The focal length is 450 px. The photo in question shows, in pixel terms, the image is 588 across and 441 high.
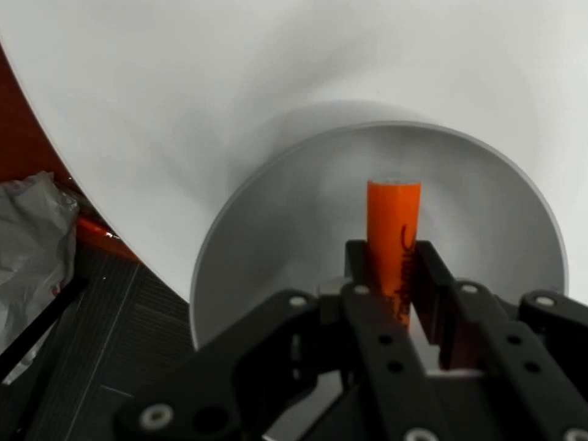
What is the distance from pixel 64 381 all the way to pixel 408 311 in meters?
1.224

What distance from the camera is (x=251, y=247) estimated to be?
224mm

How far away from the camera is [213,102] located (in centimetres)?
23.6

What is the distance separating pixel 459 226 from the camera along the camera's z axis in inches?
9.95

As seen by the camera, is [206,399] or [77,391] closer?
[206,399]

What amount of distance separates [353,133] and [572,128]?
145mm

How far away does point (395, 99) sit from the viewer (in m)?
0.241

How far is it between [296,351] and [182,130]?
0.520 ft

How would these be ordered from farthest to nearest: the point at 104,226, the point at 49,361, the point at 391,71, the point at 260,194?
1. the point at 49,361
2. the point at 104,226
3. the point at 391,71
4. the point at 260,194

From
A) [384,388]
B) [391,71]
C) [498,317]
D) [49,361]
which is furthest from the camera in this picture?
[49,361]

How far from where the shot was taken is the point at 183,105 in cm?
23.5

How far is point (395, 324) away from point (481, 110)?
18.3 centimetres

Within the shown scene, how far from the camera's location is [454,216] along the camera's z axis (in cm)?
25.0

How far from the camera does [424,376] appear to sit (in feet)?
0.279

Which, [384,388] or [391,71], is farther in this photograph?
[391,71]

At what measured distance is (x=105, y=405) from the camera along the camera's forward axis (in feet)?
3.892

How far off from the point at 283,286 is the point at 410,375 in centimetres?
18.1

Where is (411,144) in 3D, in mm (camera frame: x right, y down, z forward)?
(55, -35, 206)

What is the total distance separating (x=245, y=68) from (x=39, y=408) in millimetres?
1261

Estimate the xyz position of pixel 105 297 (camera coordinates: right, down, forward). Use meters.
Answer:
(-0.447, 0.183, 1.082)

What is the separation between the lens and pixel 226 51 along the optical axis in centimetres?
22.9

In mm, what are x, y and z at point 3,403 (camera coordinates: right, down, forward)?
(-738, 467, 1165)
